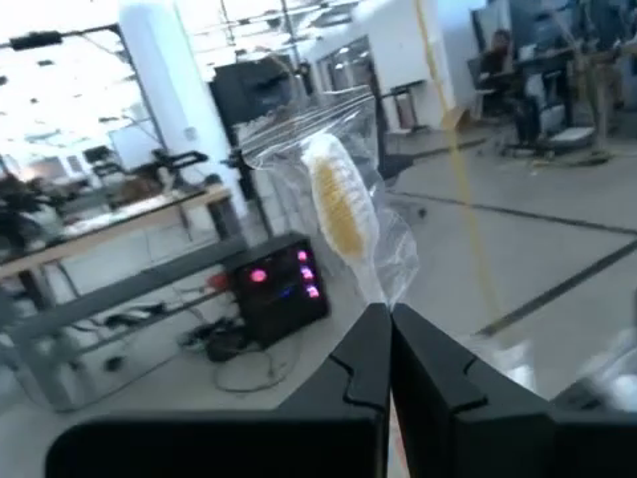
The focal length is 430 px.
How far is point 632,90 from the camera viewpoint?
377.7 centimetres

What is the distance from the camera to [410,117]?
5.436m

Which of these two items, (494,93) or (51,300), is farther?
(494,93)

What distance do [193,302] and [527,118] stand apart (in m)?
3.659

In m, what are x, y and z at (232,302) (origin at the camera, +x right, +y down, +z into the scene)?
(-0.488, 0.364, 2.508)

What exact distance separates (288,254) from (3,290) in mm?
1514

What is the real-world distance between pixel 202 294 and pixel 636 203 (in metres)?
2.785

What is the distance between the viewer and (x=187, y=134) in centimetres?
454.1

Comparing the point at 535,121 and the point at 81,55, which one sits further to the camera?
the point at 535,121

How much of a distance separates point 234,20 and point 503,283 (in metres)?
3.800

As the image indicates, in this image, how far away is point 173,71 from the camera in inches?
172.00

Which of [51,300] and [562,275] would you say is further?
[51,300]

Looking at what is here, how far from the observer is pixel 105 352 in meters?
2.842

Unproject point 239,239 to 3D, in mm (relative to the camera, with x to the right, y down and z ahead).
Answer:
(-438, 5, 2447)

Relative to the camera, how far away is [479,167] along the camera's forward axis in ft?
14.577

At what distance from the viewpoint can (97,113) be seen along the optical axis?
3.354 m

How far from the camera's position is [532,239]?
2.566 metres

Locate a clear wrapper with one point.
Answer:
(345, 199)
